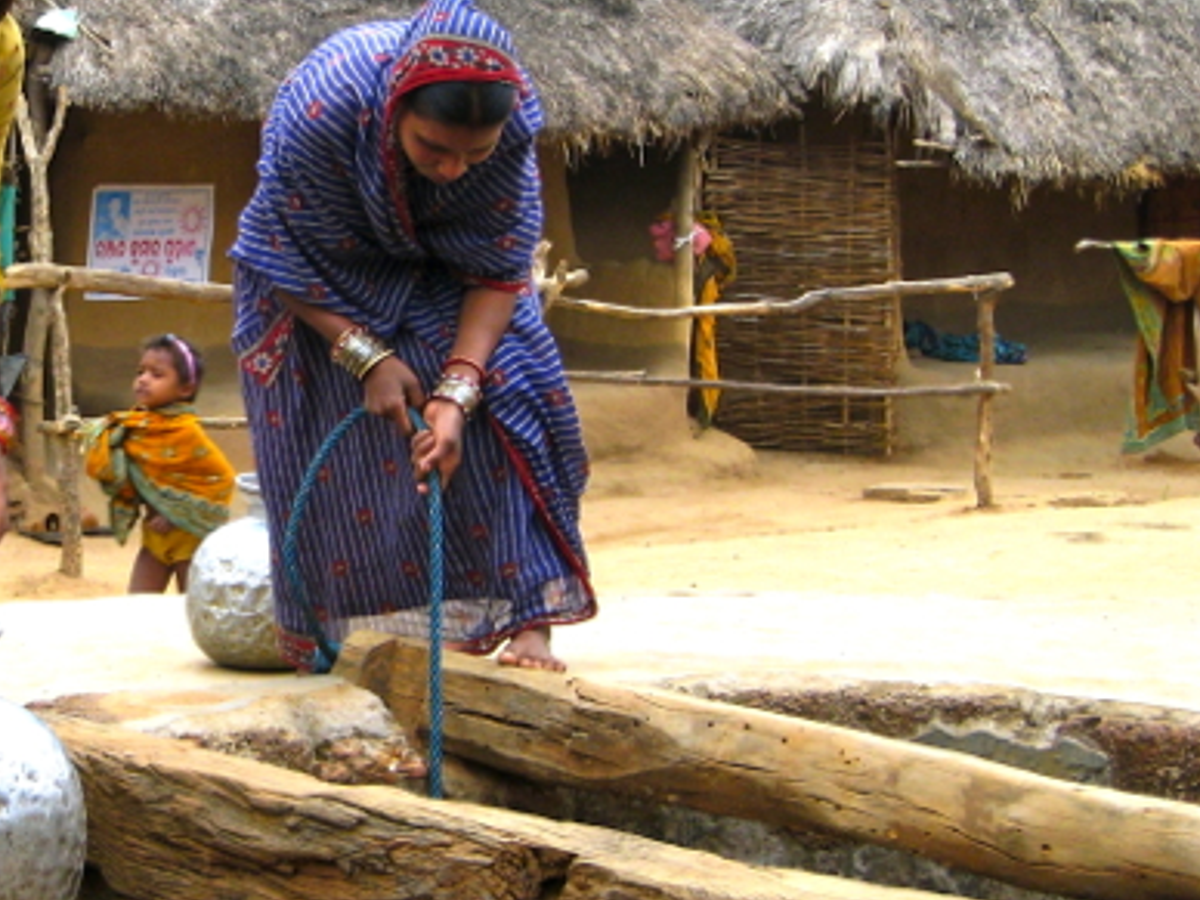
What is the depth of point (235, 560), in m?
4.258
